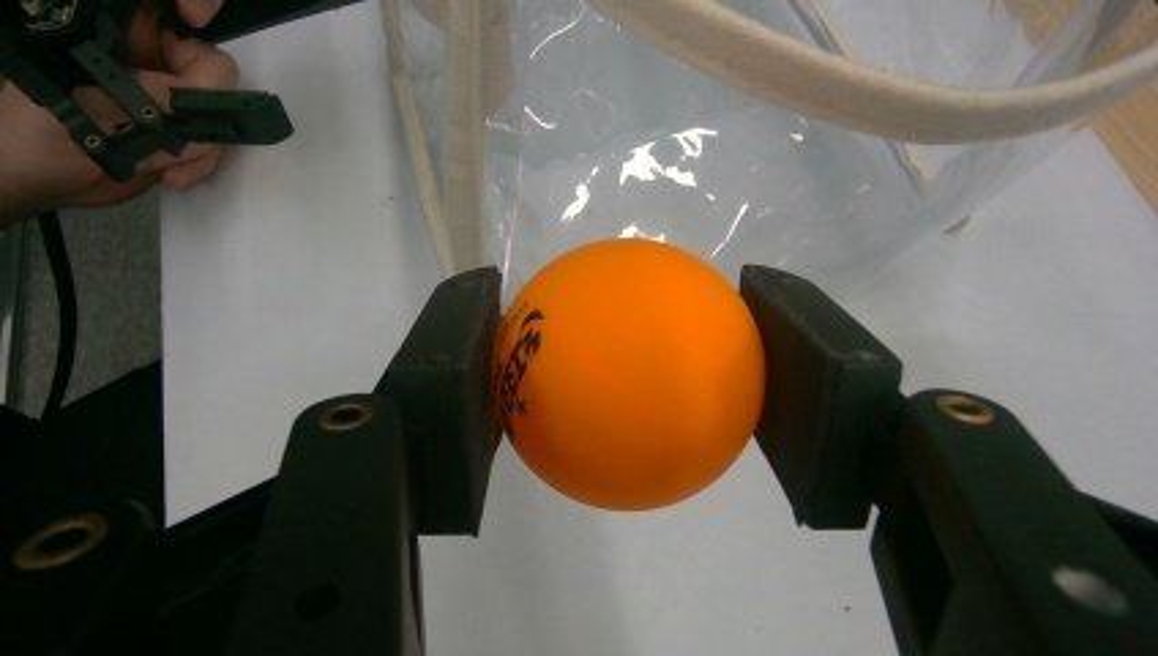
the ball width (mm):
42
